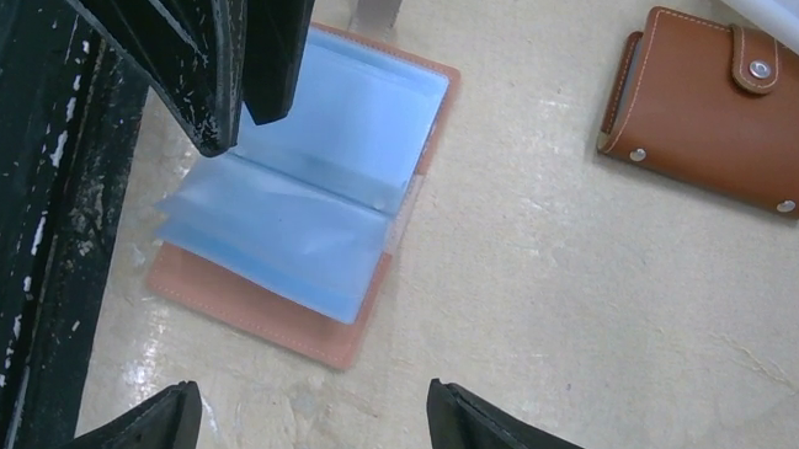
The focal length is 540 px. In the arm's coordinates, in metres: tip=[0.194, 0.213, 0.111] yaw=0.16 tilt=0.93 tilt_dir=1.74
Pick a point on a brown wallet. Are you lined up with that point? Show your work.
Brown wallet: at (719, 116)
Where the gripper would land, going straight down: (316, 397)
Offset right in the image ≈ 0.190 m
Offset up in the image ≈ 0.126 m
Image right, in the arm's axes = (cos(yaw), sin(yaw)) = (cos(0.16), sin(0.16)) = (0.987, 0.159)
Image up, in the arm's axes = (-sin(yaw), cos(yaw)) = (-0.159, 0.987)
Move = offset right × image right + offset up × image up = 0.190 × (0.987, 0.159) + 0.126 × (-0.159, 0.987) = (0.167, 0.155) m
Goal = tip + move = (0.194, 0.213) + (0.167, 0.155) = (0.361, 0.368) m
Length of the move = √(0.167² + 0.155²) = 0.228 m
Lined up (within 0.02 m)? 0.228 ≥ 0.02, so no
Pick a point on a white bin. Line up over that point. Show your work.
White bin: at (792, 23)
Where the gripper would land, going straight down: (316, 397)
Offset right in the image ≈ 0.217 m
Offset up in the image ≈ 0.164 m
Image right, in the arm's axes = (cos(yaw), sin(yaw)) = (cos(0.16), sin(0.16)) = (0.987, 0.159)
Image up, in the arm's axes = (-sin(yaw), cos(yaw)) = (-0.159, 0.987)
Move = offset right × image right + offset up × image up = 0.217 × (0.987, 0.159) + 0.164 × (-0.159, 0.987) = (0.188, 0.196) m
Goal = tip + move = (0.194, 0.213) + (0.188, 0.196) = (0.382, 0.409) m
Length of the move = √(0.188² + 0.196²) = 0.272 m
Lined up before moving (within 0.02 m)? 0.272 ≥ 0.02, so no
